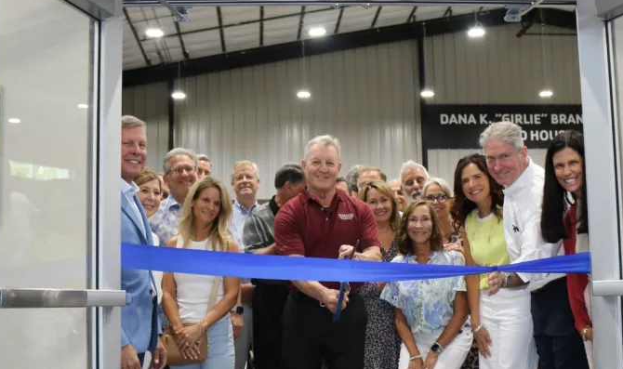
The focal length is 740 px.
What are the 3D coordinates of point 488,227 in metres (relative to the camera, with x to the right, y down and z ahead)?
(0.97, 0.24, 4.11)

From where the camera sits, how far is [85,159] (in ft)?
7.66

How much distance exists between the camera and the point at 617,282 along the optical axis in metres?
2.34

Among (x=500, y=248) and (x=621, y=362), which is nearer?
(x=621, y=362)

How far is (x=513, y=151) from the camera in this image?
3.81 m

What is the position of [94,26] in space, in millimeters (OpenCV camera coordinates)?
(-702, -511, 2394)

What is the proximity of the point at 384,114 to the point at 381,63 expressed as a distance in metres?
1.05

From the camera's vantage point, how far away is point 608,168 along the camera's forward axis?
2.44 m

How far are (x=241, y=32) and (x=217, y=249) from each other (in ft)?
33.2

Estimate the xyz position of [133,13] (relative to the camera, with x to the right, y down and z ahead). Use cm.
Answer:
(-266, -255, 1105)

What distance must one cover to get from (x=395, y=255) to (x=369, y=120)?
10630mm

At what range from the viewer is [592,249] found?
2.45 m

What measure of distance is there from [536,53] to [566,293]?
12.6 meters

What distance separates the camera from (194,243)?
4.19 metres

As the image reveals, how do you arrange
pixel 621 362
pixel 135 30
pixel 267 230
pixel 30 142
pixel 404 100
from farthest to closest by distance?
pixel 404 100 → pixel 135 30 → pixel 267 230 → pixel 621 362 → pixel 30 142

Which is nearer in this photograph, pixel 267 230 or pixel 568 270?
pixel 568 270

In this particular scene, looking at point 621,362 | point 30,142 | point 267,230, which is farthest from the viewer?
point 267,230

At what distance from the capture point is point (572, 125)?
14718 mm

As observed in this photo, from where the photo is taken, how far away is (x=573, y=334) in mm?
3494

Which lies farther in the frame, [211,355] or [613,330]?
[211,355]

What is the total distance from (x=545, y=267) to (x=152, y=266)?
1.74 m

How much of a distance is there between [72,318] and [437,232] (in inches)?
99.5

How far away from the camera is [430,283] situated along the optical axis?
4249mm
